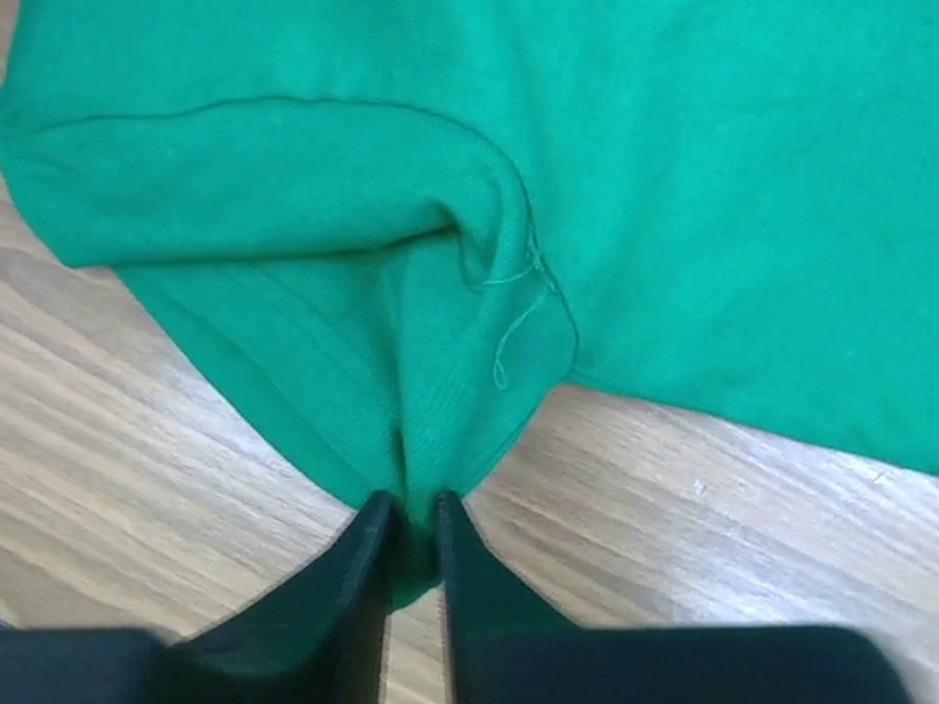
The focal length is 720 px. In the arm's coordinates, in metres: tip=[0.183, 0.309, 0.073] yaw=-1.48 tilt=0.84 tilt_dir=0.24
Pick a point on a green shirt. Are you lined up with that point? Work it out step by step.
Green shirt: at (730, 174)
Spot straight below the gripper: (424, 499)
Error right in the picture ≈ 0.075 m
Error up in the picture ≈ 0.080 m
Picture right, in the arm's axes = (cos(yaw), sin(yaw)) = (cos(-1.48), sin(-1.48)) = (0.091, -0.996)
Picture up, in the arm's axes = (-sin(yaw), cos(yaw)) = (0.996, 0.091)
Move = error right · picture right + error up · picture up = 0.075 · (0.091, -0.996) + 0.080 · (0.996, 0.091) = (0.087, -0.067) m
Target = tip + move = (0.183, 0.309) + (0.087, -0.067) = (0.270, 0.242) m
Length of the move = √(0.087² + (-0.067)²) = 0.110 m
Lined up (within 0.02 m)? 0.110 ≥ 0.02, so no
